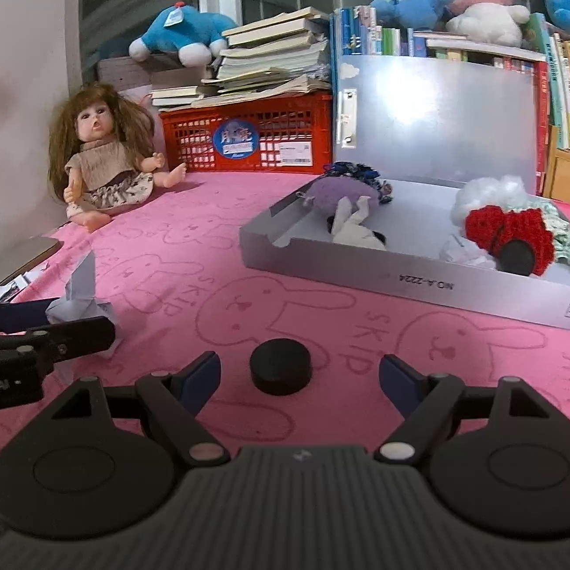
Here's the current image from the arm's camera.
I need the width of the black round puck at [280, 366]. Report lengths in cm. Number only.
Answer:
3.3
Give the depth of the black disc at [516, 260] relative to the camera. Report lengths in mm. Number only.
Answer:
225
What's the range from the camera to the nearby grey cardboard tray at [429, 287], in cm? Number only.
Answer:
21.0
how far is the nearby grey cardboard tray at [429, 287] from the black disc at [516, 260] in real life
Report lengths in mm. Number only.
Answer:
91
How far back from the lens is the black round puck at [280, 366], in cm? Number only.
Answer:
16.6
